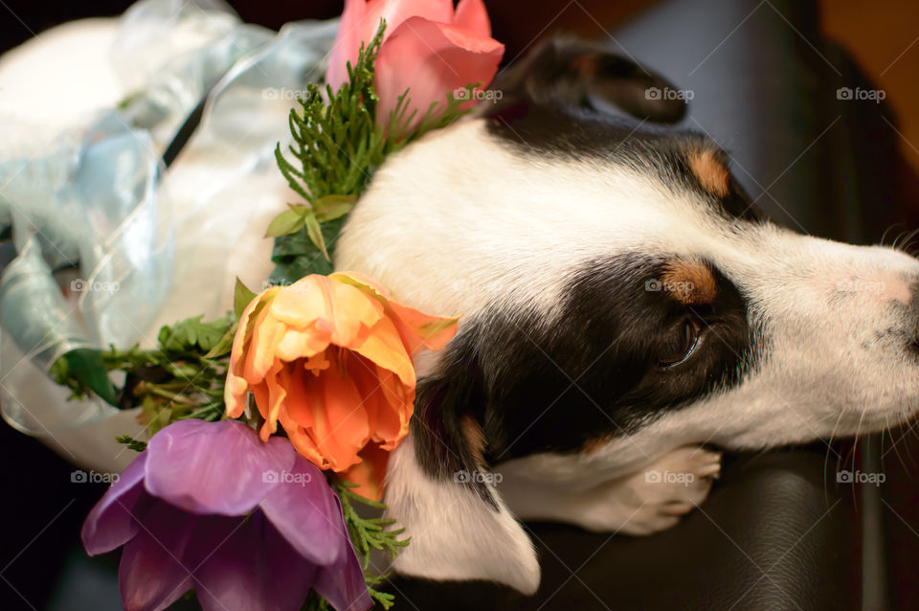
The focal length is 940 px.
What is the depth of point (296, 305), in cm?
24.4
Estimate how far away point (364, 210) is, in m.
0.304
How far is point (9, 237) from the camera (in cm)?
30.6
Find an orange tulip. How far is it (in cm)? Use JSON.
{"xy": [333, 371], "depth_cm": 26.4}
